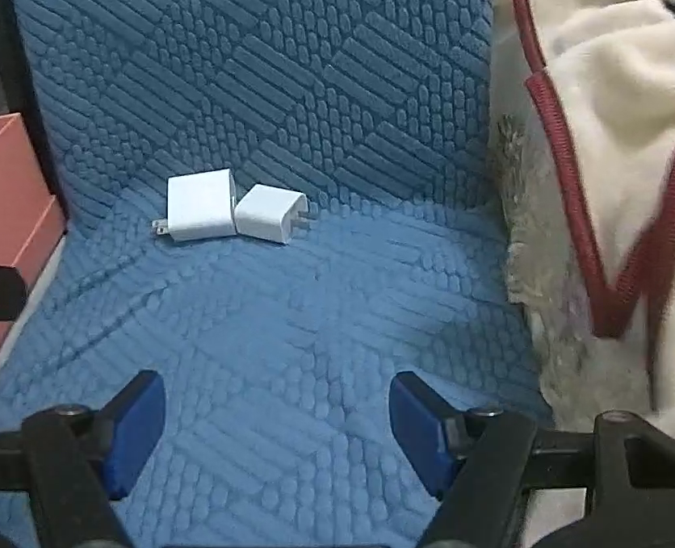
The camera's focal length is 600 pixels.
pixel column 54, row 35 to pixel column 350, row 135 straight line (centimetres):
22.7
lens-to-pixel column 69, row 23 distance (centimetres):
37.4
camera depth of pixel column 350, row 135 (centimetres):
41.5
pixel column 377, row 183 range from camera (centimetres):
43.0
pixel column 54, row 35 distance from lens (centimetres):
37.7
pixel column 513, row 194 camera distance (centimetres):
39.5
